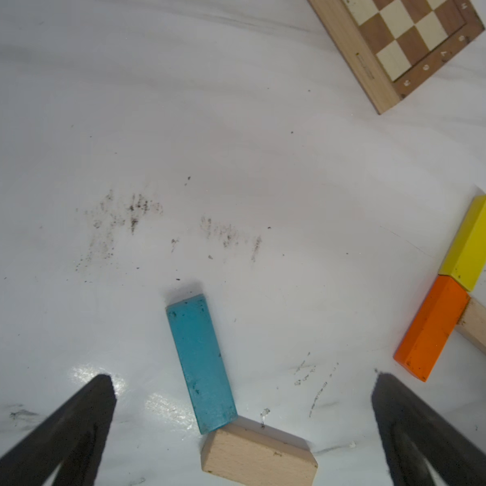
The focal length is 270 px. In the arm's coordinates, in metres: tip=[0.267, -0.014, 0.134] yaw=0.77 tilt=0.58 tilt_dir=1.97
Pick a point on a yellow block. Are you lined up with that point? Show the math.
Yellow block: at (468, 252)
Where the gripper would land: (211, 320)
Error right in the image ≈ 0.243 m
Error up in the image ≈ 0.046 m
Image right, in the arm's axes = (cos(yaw), sin(yaw)) = (cos(0.77), sin(0.77)) = (0.718, 0.696)
Image up, in the arm's axes = (-sin(yaw), cos(yaw)) = (-0.696, 0.718)
Move = error right × image right + error up × image up = 0.243 × (0.718, 0.696) + 0.046 × (-0.696, 0.718) = (0.142, 0.202) m
Target = tip + move = (0.267, -0.014) + (0.142, 0.202) = (0.409, 0.188) m
Distance to move = √(0.142² + 0.202²) = 0.247 m
Lined up (within 0.02 m)? 0.247 ≥ 0.02, so no
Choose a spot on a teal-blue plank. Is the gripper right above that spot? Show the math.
Teal-blue plank: at (188, 314)
Where the gripper would land: (211, 320)
Error right in the image ≈ -0.018 m
Error up in the image ≈ 0.005 m
Image right, in the arm's axes = (cos(yaw), sin(yaw)) = (cos(0.77), sin(0.77)) = (0.718, 0.696)
Image up, in the arm's axes = (-sin(yaw), cos(yaw)) = (-0.696, 0.718)
Move = error right × image right + error up × image up = -0.018 × (0.718, 0.696) + 0.005 × (-0.696, 0.718) = (-0.016, -0.009) m
Target = tip + move = (0.267, -0.014) + (-0.016, -0.009) = (0.251, -0.023) m
Distance to move = √((-0.016)² + (-0.009)²) = 0.018 m
Lined up (within 0.02 m)? 0.018 < 0.02, so yes
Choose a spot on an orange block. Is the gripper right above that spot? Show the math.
Orange block: at (444, 304)
Where the gripper would land: (211, 320)
Error right in the image ≈ 0.213 m
Error up in the image ≈ 0.001 m
Image right, in the arm's axes = (cos(yaw), sin(yaw)) = (cos(0.77), sin(0.77)) = (0.718, 0.696)
Image up, in the arm's axes = (-sin(yaw), cos(yaw)) = (-0.696, 0.718)
Move = error right × image right + error up × image up = 0.213 × (0.718, 0.696) + 0.001 × (-0.696, 0.718) = (0.152, 0.149) m
Target = tip + move = (0.267, -0.014) + (0.152, 0.149) = (0.419, 0.135) m
Distance to move = √(0.152² + 0.149²) = 0.213 m
Lined up (within 0.02 m)? 0.213 ≥ 0.02, so no
